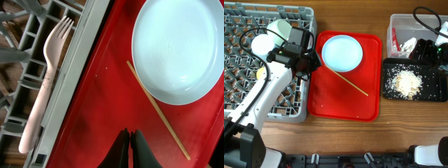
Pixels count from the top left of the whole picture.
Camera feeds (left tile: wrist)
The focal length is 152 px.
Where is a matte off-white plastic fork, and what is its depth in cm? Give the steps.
Location: (45, 88)
Edge pixels: (22, 153), (64, 16)
Apparent size = √((64 − 22)² + (153 − 16)²) = 143 px
Actual size ≈ 15.8 cm
Distance = focal length × actual size ÷ apparent size = 152 × 15.8 ÷ 143 = 16.8 cm
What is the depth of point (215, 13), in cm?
25.1
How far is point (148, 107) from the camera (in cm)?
25.0
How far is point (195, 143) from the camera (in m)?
0.310
